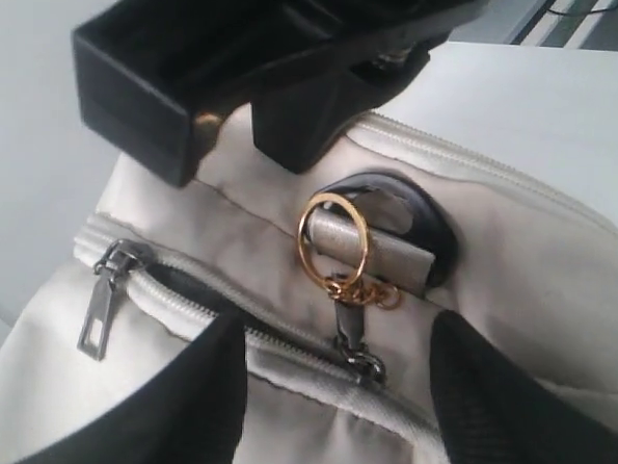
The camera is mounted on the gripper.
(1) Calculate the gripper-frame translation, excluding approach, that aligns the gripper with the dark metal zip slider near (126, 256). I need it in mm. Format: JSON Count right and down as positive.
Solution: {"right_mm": -59, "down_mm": -9}
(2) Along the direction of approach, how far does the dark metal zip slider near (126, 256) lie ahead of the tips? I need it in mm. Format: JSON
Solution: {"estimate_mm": 30}
